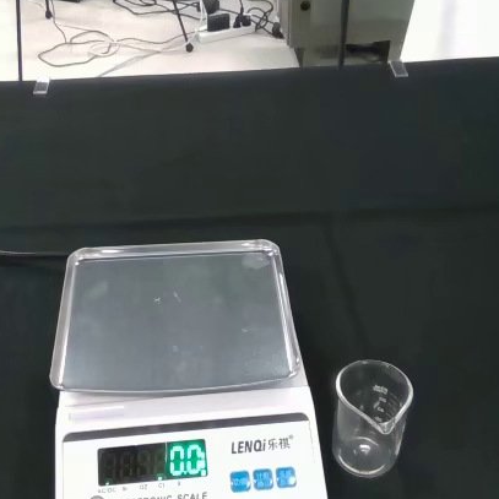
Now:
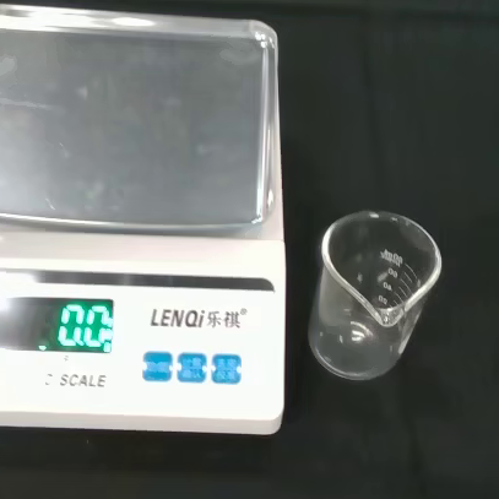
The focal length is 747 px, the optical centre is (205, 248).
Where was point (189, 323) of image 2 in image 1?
[256, 449]
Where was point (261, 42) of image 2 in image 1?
[269, 252]
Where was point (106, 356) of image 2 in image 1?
[204, 478]
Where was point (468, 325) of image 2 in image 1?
[438, 430]
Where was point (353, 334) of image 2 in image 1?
[361, 447]
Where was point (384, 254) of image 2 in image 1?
[375, 387]
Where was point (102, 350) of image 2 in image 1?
[200, 475]
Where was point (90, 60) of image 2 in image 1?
[157, 278]
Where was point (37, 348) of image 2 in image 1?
[157, 479]
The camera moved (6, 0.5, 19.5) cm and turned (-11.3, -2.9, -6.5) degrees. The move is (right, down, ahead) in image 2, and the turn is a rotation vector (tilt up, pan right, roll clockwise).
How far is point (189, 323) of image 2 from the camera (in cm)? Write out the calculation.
Match in image 1: (256, 449)
Lens distortion: small
Corrected for the turn = (256, 449) rotated by (11.3, 2.9, 6.5) degrees = (278, 304)
Parallax in x = 278 - 189 = 89 px
Pixels from centre = 278 - 205 = 73 px
Depth = (focal length * move right - pixels from centre * move ahead) / parallax = (747 * 6 - 73 * 19.5) / 89 = (4482 - 1423.5) / 89 = 3058.5 / 89 = 34.4 cm
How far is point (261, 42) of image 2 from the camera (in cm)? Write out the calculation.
Match in image 1: (269, 252)
Lens distortion: small
Corrected for the turn = (269, 252) rotated by (11.3, 2.9, 6.5) degrees = (316, 112)
Parallax in y = 112 - 42 = 70 px
Pixels from centre = 112 - 248 = -136 px
Depth = (focal length * move down - pixels from centre * move ahead) / parallax = (747 * 0.5 - (-136) * 19.5) / 70 = (373.5 - (-2652)) / 70 = 3025.5 / 70 = 43.2 cm
